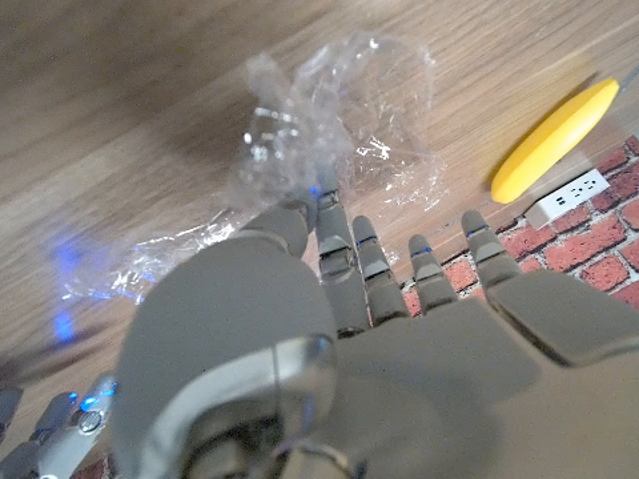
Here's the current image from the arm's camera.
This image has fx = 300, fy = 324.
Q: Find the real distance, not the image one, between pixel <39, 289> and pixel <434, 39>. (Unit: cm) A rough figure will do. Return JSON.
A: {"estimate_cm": 21}
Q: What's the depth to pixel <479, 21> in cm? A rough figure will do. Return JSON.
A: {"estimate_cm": 13}
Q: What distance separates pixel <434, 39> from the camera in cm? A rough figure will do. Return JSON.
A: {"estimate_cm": 13}
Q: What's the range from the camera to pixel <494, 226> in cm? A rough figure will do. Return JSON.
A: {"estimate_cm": 62}
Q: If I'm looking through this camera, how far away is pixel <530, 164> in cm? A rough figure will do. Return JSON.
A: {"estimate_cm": 27}
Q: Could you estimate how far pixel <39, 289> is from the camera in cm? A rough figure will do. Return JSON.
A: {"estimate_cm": 16}
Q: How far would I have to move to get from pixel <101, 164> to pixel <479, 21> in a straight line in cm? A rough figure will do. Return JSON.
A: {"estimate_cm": 17}
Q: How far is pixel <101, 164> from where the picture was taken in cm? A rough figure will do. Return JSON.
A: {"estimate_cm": 12}
